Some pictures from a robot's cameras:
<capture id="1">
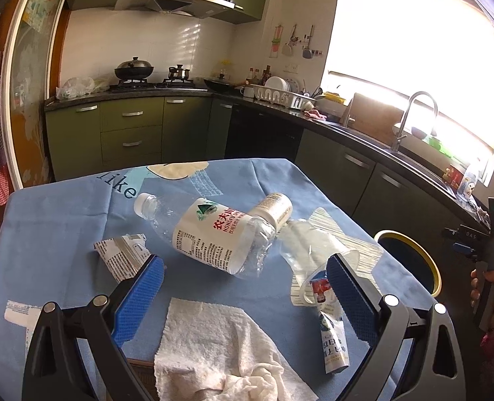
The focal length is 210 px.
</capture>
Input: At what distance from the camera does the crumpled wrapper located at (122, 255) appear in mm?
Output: 173 millimetres
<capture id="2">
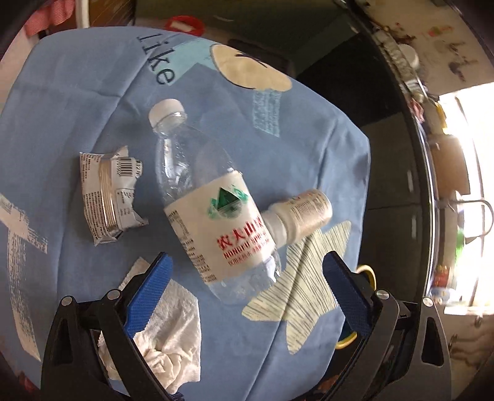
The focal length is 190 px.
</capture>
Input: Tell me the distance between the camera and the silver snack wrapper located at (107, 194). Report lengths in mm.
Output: 115 millimetres
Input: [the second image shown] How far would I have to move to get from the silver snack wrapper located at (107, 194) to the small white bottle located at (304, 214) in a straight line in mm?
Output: 173 millimetres
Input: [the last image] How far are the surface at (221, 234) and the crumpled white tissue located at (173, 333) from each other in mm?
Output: 122 millimetres
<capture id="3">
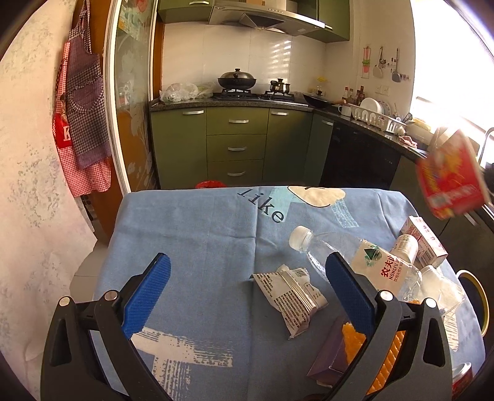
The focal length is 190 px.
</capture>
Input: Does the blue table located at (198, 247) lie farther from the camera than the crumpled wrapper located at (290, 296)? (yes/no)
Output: Yes
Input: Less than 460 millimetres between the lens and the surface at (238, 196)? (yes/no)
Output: Yes
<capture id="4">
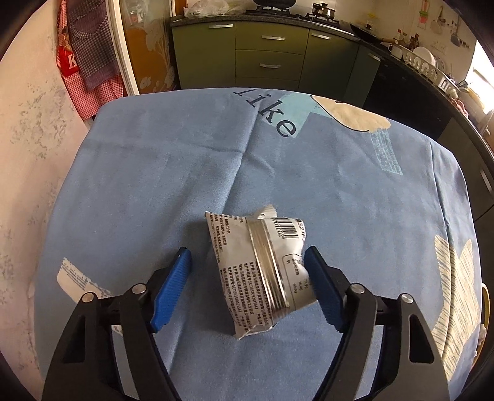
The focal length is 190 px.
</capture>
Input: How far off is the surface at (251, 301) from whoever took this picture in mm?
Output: 89 millimetres
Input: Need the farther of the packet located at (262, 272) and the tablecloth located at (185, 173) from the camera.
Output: The tablecloth
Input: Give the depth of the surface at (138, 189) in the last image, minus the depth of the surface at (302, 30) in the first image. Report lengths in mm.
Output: -1107 millimetres
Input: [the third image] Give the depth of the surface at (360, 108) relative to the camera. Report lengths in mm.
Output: 1132 millimetres
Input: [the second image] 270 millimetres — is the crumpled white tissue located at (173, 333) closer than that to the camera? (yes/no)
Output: Yes
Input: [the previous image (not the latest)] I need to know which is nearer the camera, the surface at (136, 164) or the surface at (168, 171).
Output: The surface at (136, 164)
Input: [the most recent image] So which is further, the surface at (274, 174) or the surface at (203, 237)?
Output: The surface at (274, 174)
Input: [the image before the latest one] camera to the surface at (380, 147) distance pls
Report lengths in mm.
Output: 832 millimetres
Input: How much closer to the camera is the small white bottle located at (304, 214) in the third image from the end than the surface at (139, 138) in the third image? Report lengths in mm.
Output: 804 millimetres
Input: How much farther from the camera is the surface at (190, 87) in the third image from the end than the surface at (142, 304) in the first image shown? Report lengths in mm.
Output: 93 millimetres
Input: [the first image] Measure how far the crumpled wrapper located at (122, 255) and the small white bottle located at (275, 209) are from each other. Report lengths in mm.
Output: 193 millimetres
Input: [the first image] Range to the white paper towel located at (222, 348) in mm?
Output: 143 millimetres
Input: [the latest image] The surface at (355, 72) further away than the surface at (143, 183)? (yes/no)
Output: Yes
